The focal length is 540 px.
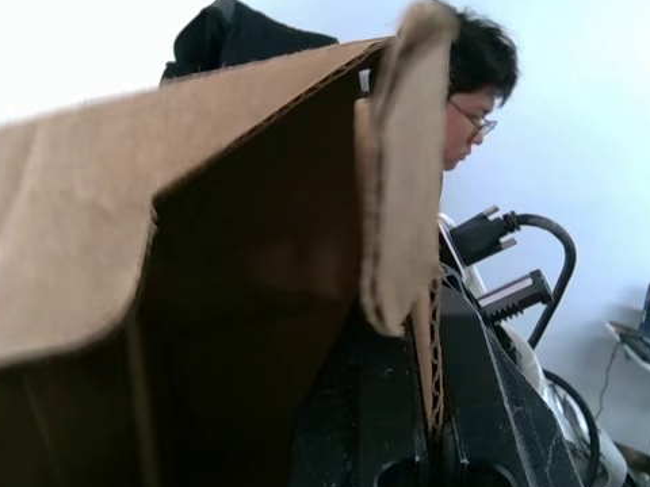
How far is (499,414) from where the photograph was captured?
0.06 metres

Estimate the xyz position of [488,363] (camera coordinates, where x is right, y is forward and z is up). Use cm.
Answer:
(2.1, 6.9, -1.6)

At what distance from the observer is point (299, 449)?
60mm

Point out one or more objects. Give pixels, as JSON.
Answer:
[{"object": "person", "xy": [477, 73]}]

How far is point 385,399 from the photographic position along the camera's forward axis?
6.4cm

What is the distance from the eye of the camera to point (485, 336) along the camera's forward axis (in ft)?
0.24

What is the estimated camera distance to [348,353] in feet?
0.23

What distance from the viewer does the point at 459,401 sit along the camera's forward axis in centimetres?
6.4

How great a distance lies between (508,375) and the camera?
0.07 metres

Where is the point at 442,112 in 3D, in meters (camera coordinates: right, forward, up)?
(0.016, 0.073, 0.018)

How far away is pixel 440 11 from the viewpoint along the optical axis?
0.219ft

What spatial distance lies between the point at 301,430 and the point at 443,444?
1.7cm
